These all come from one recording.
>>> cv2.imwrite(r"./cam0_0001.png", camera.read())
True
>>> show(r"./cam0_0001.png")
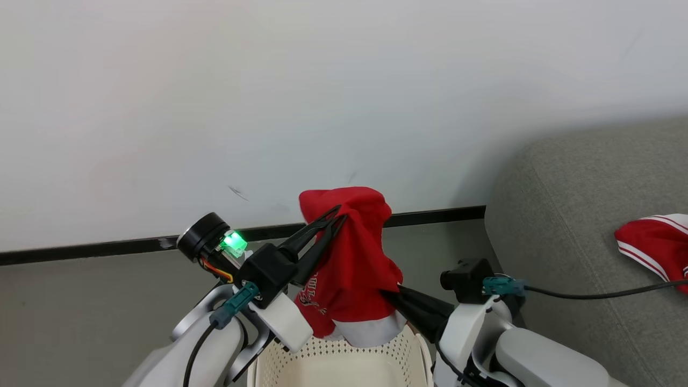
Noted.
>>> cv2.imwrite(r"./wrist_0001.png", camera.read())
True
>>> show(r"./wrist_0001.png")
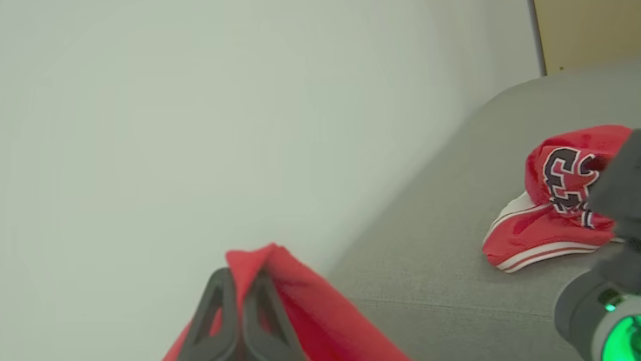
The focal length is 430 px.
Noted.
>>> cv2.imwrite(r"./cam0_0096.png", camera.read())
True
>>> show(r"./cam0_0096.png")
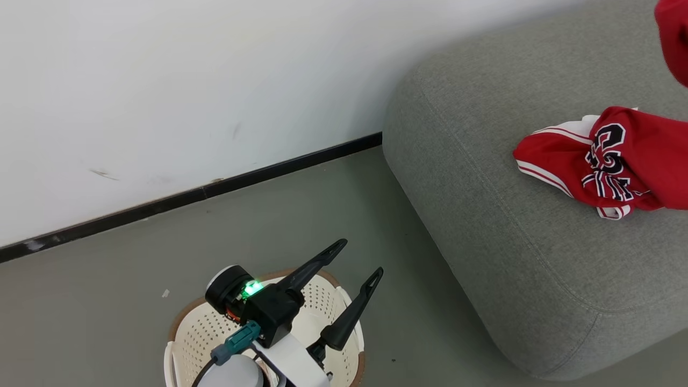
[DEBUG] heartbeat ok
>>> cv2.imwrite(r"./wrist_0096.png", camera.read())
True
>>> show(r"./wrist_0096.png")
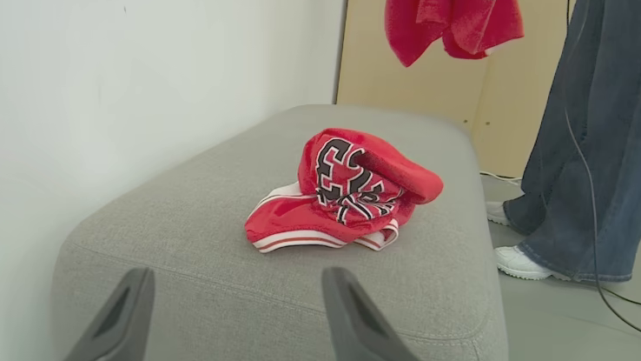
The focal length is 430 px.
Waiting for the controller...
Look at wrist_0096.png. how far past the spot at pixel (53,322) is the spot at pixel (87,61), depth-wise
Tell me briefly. It's 8.6 centimetres deeper.
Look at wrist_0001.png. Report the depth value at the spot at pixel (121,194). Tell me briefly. Approximately 51.4 centimetres.
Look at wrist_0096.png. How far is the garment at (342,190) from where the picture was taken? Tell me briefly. The garment at (342,190) sits about 46.1 centimetres away.
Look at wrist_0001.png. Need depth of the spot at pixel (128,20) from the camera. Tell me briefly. It's 53.3 centimetres away.
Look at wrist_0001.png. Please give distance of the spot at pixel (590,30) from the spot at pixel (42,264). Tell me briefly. Somewhere around 181.8 centimetres.
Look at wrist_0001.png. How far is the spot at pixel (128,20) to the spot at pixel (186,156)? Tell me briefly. About 19.1 centimetres.
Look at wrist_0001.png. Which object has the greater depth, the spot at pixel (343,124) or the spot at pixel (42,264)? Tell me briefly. The spot at pixel (343,124) is deeper.
